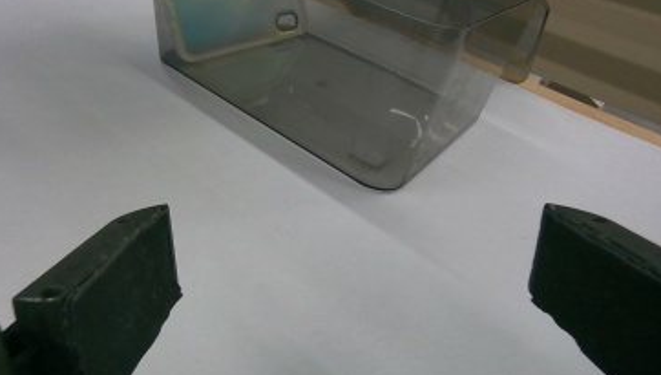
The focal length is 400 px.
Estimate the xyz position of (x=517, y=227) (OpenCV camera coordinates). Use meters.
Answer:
(0.110, 0.024, 0.237)

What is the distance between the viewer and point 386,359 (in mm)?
158

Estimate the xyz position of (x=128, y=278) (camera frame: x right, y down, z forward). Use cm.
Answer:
(-3.8, 1.7, 7.3)

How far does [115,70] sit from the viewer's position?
0.290 m

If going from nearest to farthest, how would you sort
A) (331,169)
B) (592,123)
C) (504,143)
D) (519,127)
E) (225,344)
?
(225,344), (331,169), (504,143), (519,127), (592,123)

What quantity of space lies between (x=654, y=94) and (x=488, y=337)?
1351 mm

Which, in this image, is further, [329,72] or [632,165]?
[632,165]

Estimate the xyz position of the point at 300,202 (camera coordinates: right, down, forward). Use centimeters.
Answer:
(-1.7, 0.8, 21.8)

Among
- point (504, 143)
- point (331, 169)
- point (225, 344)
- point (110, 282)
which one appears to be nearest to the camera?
point (110, 282)

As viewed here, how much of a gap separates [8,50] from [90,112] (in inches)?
4.28

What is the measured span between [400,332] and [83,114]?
225 millimetres

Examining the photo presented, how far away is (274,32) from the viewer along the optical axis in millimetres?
226

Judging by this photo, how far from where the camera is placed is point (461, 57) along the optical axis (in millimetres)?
195

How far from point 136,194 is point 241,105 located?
0.334 ft

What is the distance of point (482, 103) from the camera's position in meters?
0.304

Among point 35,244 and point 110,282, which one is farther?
point 35,244

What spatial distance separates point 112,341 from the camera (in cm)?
6.8

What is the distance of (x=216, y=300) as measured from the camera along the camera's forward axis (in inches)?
6.42

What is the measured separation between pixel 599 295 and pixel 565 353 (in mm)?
127

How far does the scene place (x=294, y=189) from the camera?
0.741 ft

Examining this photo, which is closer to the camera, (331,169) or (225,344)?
(225,344)

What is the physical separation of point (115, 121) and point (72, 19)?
6.76 inches

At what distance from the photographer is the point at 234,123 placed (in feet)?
0.868
